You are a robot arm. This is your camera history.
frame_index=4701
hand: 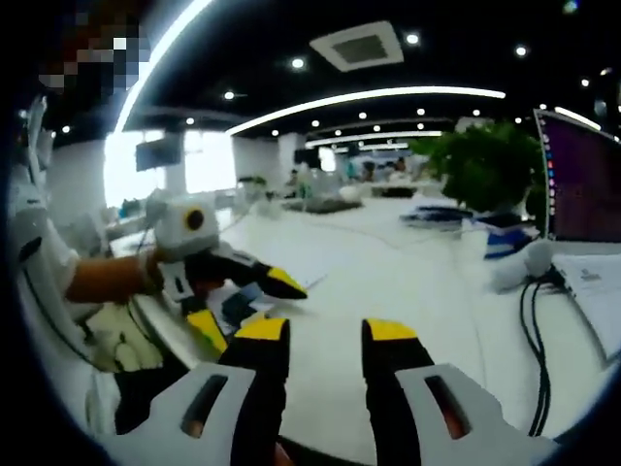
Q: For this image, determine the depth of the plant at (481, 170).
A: about 29.0 cm
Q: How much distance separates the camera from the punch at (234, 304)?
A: about 16.8 cm
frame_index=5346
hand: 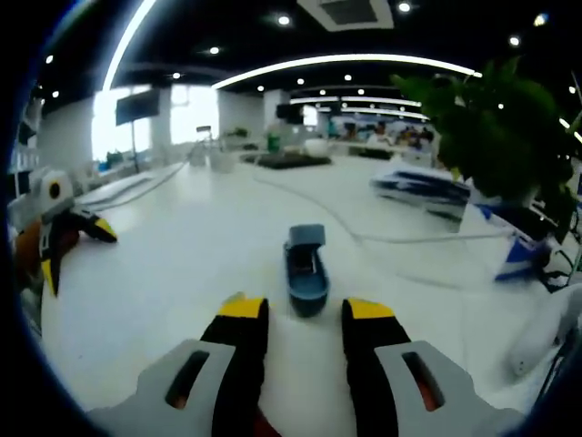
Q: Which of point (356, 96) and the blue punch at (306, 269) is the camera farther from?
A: point (356, 96)
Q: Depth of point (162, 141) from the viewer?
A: about 334.8 cm
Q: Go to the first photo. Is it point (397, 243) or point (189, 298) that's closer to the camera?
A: point (189, 298)
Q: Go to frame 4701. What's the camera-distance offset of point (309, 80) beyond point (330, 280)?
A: about 290.3 cm
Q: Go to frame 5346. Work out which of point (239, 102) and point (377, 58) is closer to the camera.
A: point (377, 58)
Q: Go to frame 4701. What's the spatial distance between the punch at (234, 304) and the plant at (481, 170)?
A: about 43.6 cm
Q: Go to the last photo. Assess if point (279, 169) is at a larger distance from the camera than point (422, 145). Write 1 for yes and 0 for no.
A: 0
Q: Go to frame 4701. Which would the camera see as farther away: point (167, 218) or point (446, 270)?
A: point (446, 270)
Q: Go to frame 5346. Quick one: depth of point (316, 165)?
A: about 68.2 cm
